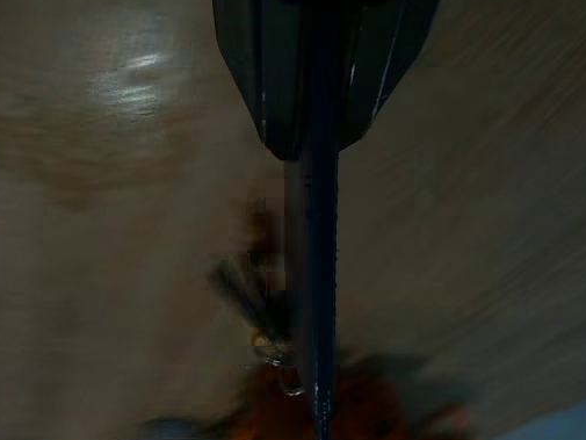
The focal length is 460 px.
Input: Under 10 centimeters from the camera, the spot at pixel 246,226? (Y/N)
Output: N
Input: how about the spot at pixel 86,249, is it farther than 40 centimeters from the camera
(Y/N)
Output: N
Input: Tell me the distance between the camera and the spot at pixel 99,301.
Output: about 32.4 centimeters
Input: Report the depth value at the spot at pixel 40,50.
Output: about 17.0 centimeters
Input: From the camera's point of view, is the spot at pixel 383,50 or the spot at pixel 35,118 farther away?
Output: the spot at pixel 35,118
